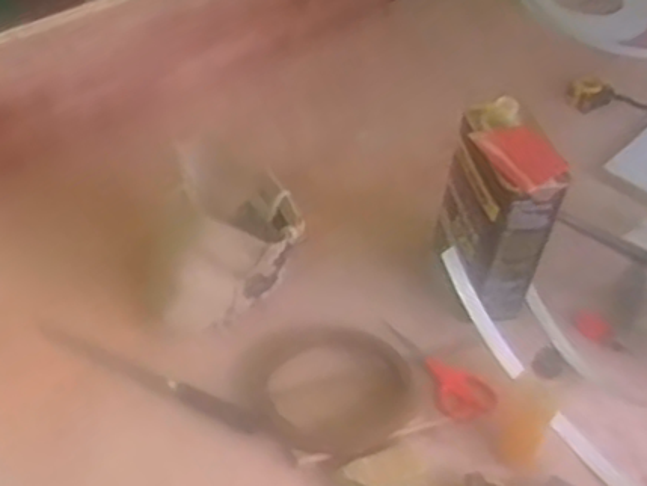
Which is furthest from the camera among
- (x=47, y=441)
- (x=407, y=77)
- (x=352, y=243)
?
(x=407, y=77)

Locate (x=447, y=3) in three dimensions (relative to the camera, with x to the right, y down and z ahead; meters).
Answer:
(0.231, -0.447, 1.631)

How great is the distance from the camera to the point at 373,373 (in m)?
1.05

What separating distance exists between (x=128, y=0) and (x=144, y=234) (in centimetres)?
32.8

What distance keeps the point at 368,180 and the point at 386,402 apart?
1.484 ft

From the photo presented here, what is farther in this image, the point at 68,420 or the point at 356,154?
the point at 356,154

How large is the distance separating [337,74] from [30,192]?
1.764 ft

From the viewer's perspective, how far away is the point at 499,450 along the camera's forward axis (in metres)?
1.01

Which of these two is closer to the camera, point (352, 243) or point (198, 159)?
point (198, 159)

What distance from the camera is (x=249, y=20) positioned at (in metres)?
1.39

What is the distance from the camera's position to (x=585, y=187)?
4.265ft

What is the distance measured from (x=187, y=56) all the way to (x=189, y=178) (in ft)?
0.84

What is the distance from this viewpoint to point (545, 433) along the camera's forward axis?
101.9 centimetres

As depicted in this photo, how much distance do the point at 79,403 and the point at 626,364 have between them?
0.67m

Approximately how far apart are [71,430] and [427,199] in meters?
0.64

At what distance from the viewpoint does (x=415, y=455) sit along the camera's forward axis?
1006 mm

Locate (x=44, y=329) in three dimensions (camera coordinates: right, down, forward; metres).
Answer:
(-0.347, 0.108, 1.071)

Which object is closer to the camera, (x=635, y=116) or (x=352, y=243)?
(x=352, y=243)

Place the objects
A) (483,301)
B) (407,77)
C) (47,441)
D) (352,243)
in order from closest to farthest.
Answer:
(47,441), (483,301), (352,243), (407,77)

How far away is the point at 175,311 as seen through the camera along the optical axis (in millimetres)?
1062

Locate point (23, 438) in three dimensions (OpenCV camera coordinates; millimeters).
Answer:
(-345, 225, 989)

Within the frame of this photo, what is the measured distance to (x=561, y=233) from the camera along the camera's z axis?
1.25 m

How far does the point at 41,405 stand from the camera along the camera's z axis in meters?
1.02
